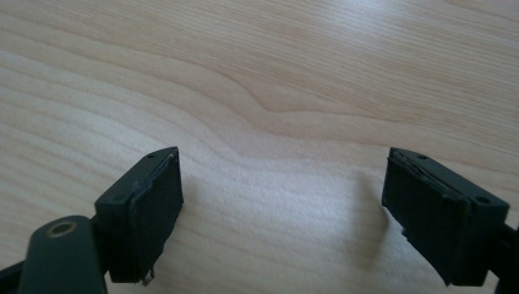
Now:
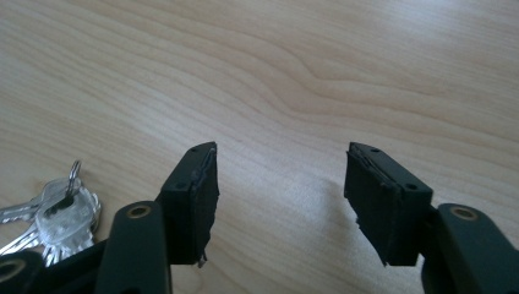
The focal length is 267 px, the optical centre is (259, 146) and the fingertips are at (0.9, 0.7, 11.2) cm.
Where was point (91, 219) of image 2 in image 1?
out of view
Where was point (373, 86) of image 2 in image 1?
[335, 116]
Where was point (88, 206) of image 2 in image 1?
out of view
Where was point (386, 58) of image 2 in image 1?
[345, 80]
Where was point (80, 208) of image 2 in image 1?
out of view
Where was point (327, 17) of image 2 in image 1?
[273, 33]
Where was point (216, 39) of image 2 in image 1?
[137, 68]
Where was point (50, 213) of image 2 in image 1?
out of view
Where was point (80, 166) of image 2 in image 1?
out of view
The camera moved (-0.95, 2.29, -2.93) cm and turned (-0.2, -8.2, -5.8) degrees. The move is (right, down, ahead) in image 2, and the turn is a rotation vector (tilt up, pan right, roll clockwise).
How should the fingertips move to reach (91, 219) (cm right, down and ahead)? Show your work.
Same point in image 1: out of view, so can't triangulate
Estimated depth ≈ 12.0 cm
Right of the camera = (x − centre x) × depth ÷ focal length = (91 − 259) × 12.0 ÷ 267 = -7.6 cm
Down from the camera = (y − centre y) × depth ÷ focal length = (219 − 146) × 12.0 ÷ 267 = 3.3 cm
Offset = (right, down, depth) − fingertips = (-7.6, 3.3, 12.0) − (0.9, 0.7, 11.2) = (-8.5, 2.6, 0.8) cm
If I closed now, would that point be between the fingertips? no
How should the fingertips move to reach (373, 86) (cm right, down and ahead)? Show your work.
Same point in image 1: (335, 116)
Lens distortion: small
With the camera's turn undone = (335, 116) rotated by (0.2, 8.2, 5.8) degrees = (381, 124)
Disparity in y = 124 − 86 = 38 px
Pixels from centre = 124 − 146 = -22 px
Depth = (focal length × move down − pixels from centre × move ahead) ÷ disparity = (267 × 2.29 − (-22) × (-2.93)) ÷ 38 = (611.43 − 64.46) ÷ 38 = 546.97 ÷ 38 = 14.4 cm
Right of the camera = (x − centre x) × depth ÷ focal length = (373 − 259) × 14.4 ÷ 267 = 6.1 cm
Down from the camera = (y − centre y) × depth ÷ focal length = (86 − 146) × 14.4 ÷ 267 = -3.2 cm
Offset = (right, down, depth) − fingertips = (6.1, -3.2, 14.4) − (0.9, 0.7, 11.2) = (5.2, -3.9, 3.2) cm
If I closed now, would that point be between the fingertips? no
